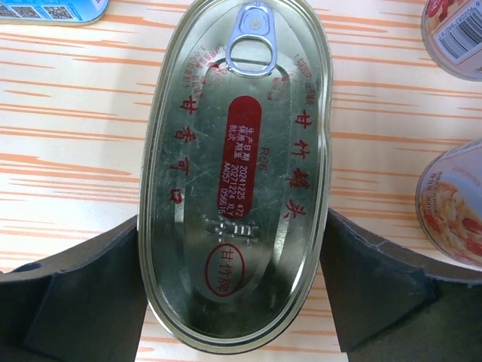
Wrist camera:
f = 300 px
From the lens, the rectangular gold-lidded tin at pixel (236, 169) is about 0.112 m away.
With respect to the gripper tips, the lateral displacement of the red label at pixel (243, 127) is 0.003 m right.
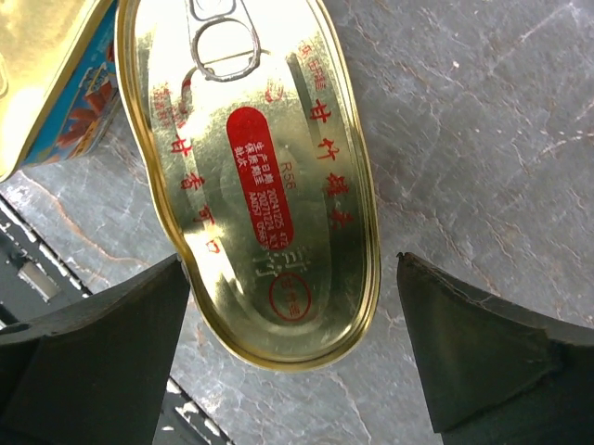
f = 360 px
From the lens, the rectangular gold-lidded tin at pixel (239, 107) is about 0.114 m away.
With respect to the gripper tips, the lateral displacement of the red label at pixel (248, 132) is 0.014 m left.
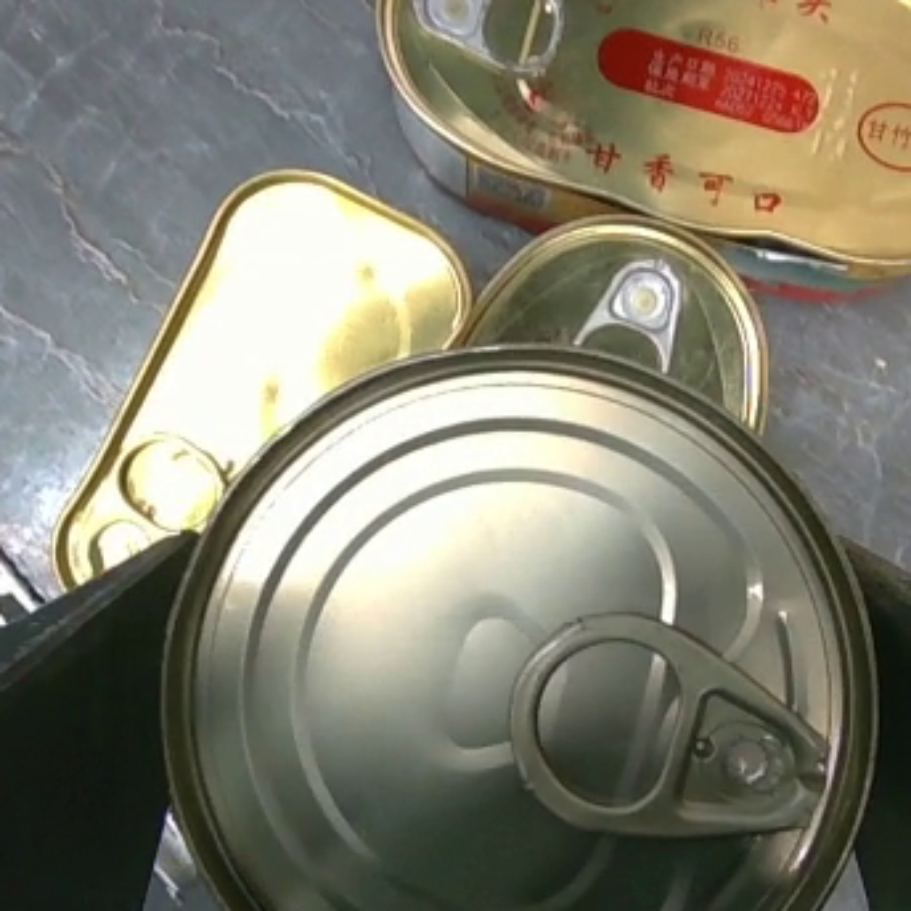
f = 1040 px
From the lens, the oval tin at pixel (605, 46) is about 0.225 m away.
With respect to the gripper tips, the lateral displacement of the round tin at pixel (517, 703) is 0.002 m right.
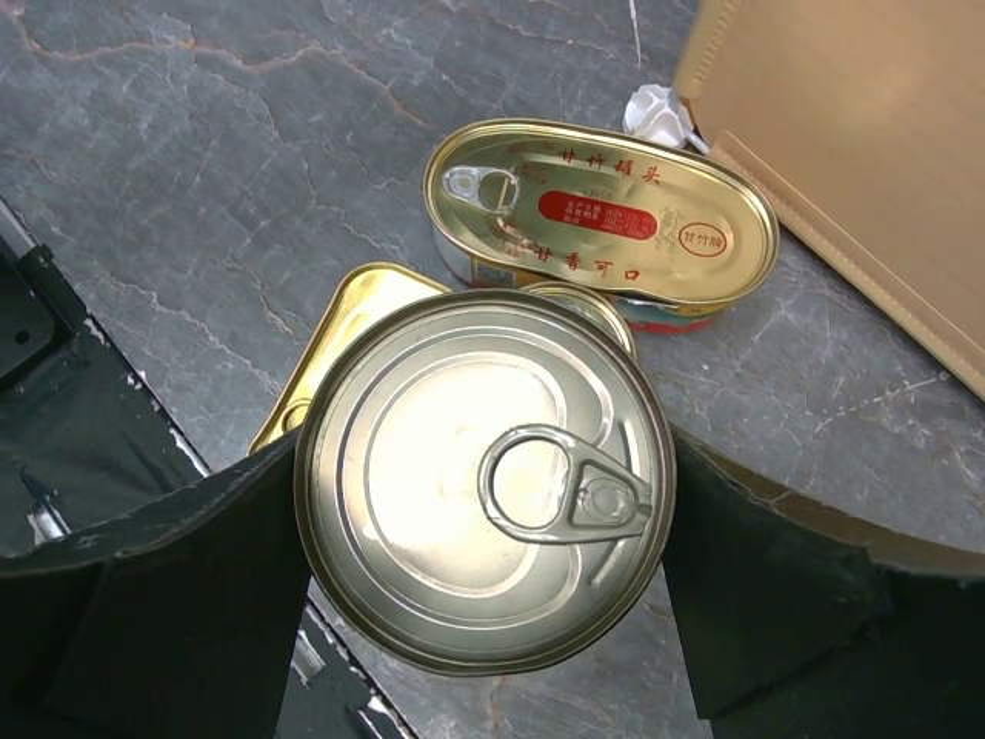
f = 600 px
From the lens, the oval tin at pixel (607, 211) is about 0.251 m away.
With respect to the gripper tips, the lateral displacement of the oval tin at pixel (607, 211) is 0.050 m right.
